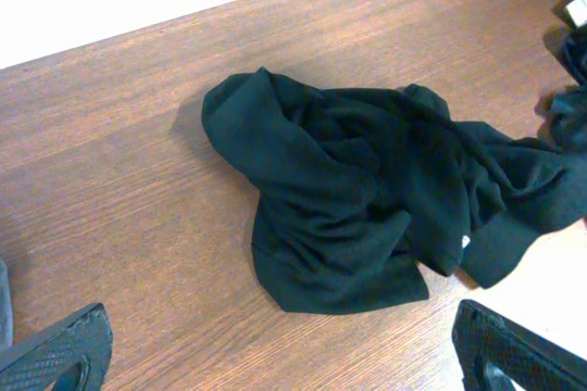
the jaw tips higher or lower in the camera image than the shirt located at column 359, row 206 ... lower
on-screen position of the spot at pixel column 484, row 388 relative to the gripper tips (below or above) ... below
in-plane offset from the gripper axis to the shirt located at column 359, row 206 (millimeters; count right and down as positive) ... (68, 79)
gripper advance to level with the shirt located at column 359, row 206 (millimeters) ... 216
